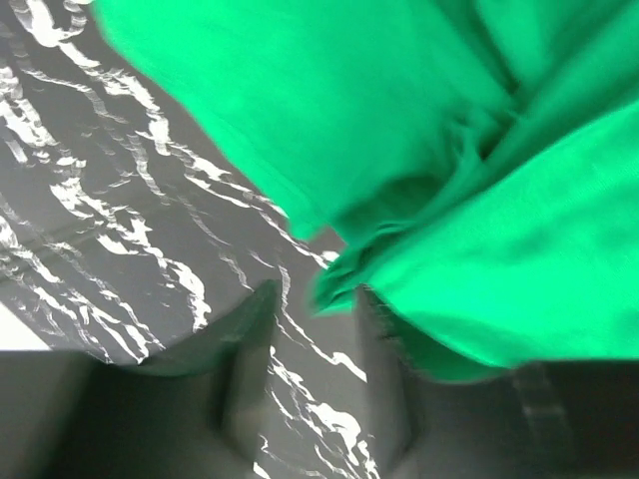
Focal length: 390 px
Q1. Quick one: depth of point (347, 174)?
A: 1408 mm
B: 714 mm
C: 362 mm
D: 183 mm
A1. D

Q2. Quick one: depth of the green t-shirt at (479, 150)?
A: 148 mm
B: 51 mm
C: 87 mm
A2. A

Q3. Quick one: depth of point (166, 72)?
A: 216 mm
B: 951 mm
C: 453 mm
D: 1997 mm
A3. A

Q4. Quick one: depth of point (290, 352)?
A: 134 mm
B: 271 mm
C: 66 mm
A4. B

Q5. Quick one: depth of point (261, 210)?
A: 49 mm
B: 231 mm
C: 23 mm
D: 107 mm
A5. B

